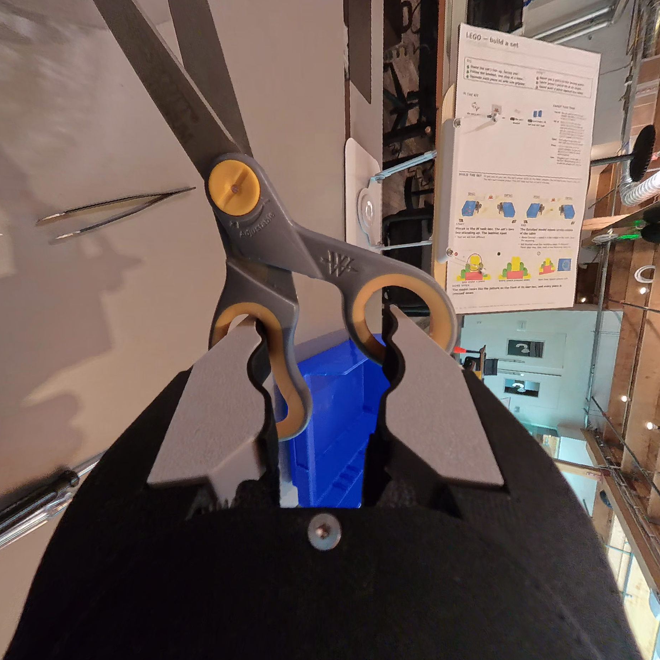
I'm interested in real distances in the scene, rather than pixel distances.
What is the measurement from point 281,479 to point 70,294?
34.5cm

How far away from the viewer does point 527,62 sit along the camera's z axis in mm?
474

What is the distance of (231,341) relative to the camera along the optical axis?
10.3 cm

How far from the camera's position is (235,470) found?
64 mm

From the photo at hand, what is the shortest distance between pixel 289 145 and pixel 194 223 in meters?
0.20

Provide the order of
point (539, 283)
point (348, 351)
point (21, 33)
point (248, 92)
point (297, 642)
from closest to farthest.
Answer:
point (297, 642) → point (21, 33) → point (248, 92) → point (348, 351) → point (539, 283)

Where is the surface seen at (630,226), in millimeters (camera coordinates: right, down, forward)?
(5059, -1741, 4920)

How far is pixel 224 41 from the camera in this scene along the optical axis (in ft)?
0.95

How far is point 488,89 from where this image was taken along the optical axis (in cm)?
46.4

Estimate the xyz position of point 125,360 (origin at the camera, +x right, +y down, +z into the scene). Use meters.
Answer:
(-0.166, 0.026, 0.230)

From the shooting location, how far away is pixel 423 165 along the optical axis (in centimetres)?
370.5

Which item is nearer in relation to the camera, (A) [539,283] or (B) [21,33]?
(B) [21,33]

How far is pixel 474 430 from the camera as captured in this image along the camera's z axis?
0.07 meters

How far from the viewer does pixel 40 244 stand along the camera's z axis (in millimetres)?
184

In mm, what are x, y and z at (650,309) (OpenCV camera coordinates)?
(5271, -329, 4776)

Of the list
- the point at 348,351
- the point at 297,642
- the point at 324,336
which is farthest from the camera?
the point at 324,336

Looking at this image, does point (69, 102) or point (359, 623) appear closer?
point (359, 623)

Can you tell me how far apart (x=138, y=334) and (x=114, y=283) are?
44 millimetres

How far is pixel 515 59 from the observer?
1.536ft

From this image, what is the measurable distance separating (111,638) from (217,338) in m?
0.09

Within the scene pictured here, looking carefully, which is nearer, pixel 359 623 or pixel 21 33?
pixel 359 623

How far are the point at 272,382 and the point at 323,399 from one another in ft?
0.45

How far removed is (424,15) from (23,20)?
6.924 ft
